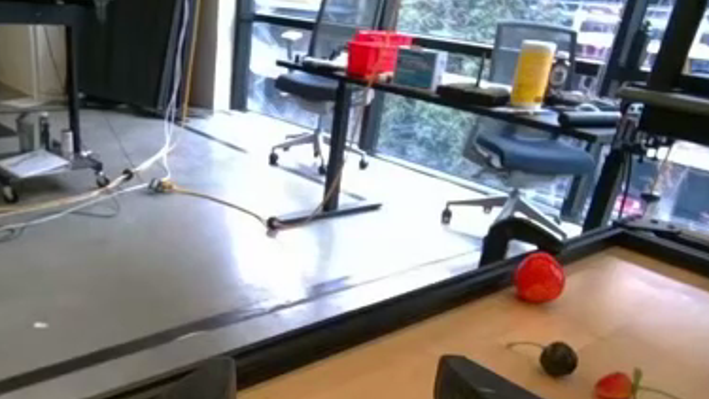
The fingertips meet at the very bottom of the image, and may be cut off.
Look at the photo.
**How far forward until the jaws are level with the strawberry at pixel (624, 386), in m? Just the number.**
0.283

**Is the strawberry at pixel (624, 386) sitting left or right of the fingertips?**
right

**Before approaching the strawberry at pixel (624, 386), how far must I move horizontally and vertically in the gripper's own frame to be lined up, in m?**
0.236 right / 0.161 down

